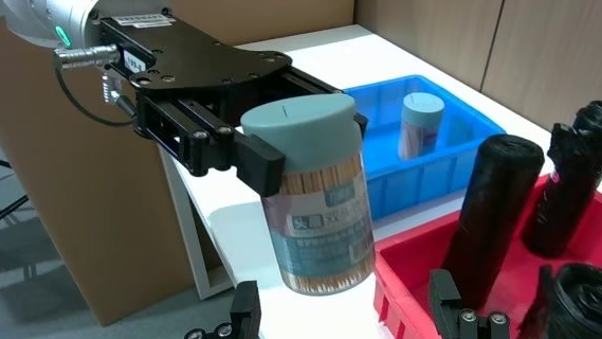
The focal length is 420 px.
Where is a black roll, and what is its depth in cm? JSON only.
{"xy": [509, 161], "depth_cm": 28.1}
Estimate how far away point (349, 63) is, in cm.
78.4
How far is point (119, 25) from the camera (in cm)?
21.8
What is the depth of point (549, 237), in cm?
40.4
